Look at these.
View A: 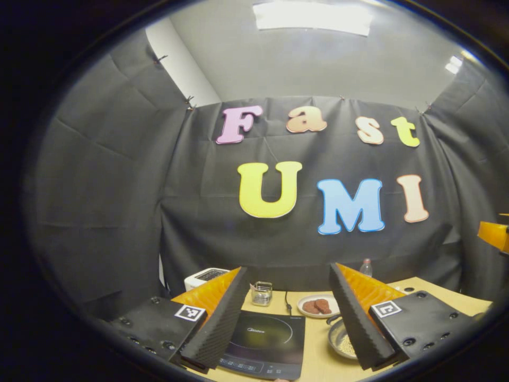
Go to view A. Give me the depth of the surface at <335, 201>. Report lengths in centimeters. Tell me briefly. Around 79.5 centimetres.
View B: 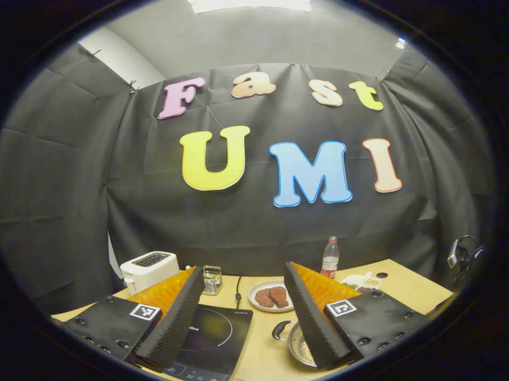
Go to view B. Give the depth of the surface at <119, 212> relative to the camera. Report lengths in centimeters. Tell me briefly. About 72.0 centimetres.
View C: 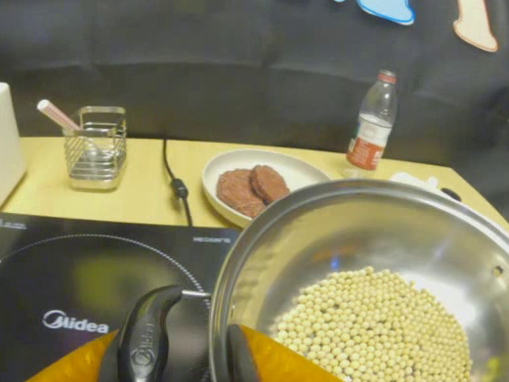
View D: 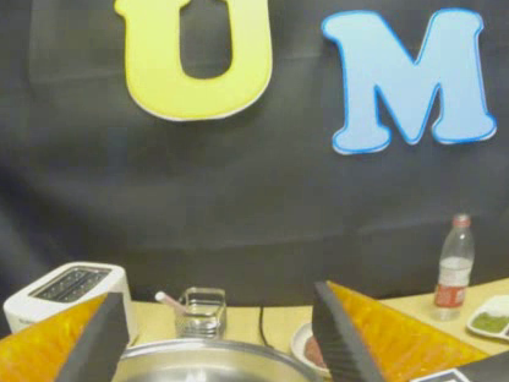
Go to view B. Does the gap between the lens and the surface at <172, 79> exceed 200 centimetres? No.
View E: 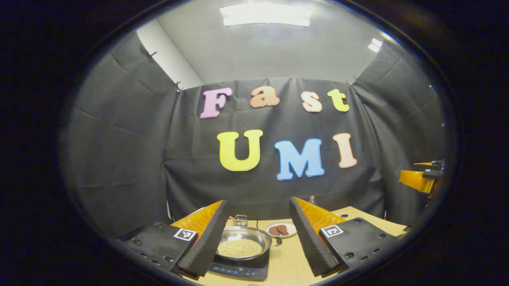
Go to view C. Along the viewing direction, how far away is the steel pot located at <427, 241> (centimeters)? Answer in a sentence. I'd say 26.0 centimetres.
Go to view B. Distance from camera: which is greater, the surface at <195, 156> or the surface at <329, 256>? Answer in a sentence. The surface at <195, 156> is the farther one.
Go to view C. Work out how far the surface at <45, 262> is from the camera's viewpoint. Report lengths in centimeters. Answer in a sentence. Its depth is about 21.4 centimetres.
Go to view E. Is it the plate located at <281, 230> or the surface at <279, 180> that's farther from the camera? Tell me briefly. Probably the surface at <279, 180>.
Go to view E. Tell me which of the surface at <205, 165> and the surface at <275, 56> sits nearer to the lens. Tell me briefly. Looks like the surface at <205, 165>.
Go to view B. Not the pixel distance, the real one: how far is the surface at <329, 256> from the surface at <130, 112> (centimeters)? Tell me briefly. approx 148.9 centimetres
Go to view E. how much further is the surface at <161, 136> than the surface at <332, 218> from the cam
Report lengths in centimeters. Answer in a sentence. My estimate is 82.6 centimetres.
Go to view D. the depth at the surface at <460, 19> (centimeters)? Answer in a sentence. The surface at <460, 19> sits about 69.6 centimetres away.
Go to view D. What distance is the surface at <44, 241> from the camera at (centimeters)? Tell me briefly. 81.1 centimetres from the camera.
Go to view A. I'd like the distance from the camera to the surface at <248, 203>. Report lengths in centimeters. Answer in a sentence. The depth is 88.9 centimetres.
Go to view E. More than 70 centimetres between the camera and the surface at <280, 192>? Yes.
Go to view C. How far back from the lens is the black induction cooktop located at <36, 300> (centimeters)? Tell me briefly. 17.9 centimetres.
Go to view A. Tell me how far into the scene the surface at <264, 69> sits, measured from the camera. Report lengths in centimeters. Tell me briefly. Roughly 189.8 centimetres from the viewpoint.
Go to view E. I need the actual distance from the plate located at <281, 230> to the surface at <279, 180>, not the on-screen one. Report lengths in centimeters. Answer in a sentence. My estimate is 41.1 centimetres.
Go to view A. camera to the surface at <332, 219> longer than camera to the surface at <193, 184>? No.
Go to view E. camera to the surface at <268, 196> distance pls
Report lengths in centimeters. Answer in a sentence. It's roughly 85.5 centimetres from the lens.
